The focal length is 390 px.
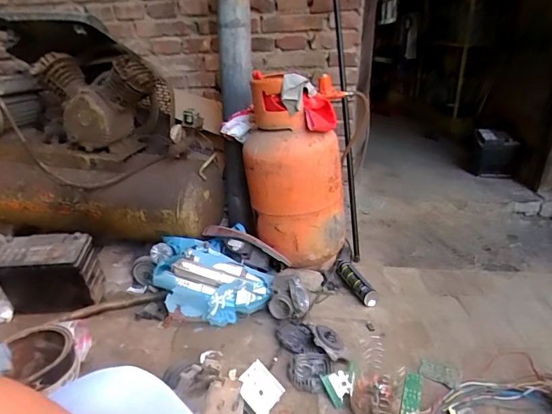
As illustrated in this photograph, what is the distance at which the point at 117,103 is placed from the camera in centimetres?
118.2

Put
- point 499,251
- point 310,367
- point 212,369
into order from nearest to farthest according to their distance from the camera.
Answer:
1. point 212,369
2. point 310,367
3. point 499,251

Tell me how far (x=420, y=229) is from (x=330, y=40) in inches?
31.45

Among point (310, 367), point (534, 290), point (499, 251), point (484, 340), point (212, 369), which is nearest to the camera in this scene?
point (212, 369)

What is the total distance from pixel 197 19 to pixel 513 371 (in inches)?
57.81

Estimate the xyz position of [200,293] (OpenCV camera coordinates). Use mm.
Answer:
(-210, 240, 1064)

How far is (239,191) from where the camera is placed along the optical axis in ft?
4.780

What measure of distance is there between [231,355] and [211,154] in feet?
2.095

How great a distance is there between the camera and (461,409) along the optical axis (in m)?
0.810

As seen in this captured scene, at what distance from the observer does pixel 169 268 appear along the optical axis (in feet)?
3.722

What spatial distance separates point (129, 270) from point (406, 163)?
1.387 metres

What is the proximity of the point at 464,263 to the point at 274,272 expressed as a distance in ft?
2.156

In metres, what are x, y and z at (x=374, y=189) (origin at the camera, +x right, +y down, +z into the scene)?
(0.428, -0.078, 1.678)

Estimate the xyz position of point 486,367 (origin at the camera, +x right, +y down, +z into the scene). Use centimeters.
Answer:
(50.0, 38.1, 91.7)

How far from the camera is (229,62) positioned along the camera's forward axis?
1261 mm

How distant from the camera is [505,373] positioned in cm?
89.6

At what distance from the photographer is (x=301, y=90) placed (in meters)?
1.080

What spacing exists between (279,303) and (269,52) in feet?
3.030

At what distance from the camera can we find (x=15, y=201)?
1250 millimetres

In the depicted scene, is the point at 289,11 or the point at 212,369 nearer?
the point at 212,369

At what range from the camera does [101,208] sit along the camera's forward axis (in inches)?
47.81

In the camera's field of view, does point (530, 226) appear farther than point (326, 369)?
Yes
